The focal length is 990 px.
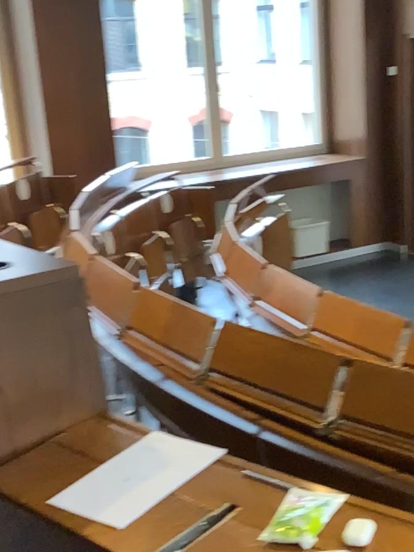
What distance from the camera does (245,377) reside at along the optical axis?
9.69ft

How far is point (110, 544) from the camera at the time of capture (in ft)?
5.80

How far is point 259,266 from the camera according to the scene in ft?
15.3

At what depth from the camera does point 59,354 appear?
220 centimetres

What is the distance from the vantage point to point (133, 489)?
6.34ft

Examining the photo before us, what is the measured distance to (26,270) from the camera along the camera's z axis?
7.38 ft

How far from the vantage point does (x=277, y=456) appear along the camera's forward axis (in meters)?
3.03

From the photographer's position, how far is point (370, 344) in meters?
3.56

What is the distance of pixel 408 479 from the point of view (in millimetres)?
2573
